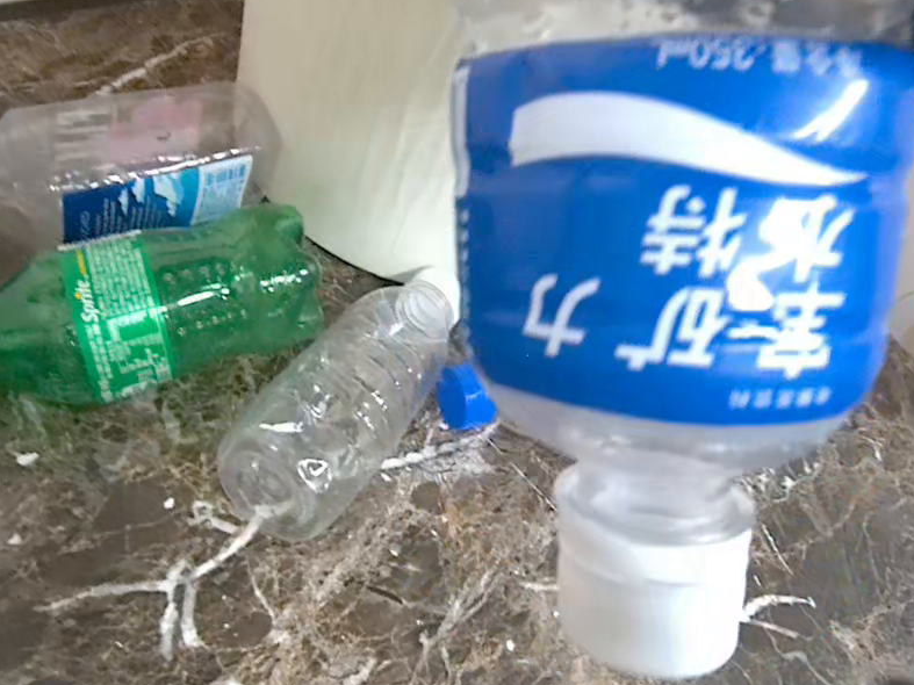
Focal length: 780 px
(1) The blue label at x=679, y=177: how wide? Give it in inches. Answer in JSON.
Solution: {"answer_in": 2.3}
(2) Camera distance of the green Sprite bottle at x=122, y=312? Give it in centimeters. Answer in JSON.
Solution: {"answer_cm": 30.1}
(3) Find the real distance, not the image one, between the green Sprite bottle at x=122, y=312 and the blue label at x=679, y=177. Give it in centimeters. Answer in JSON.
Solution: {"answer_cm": 26.2}
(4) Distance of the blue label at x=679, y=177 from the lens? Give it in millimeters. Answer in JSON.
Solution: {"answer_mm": 95}
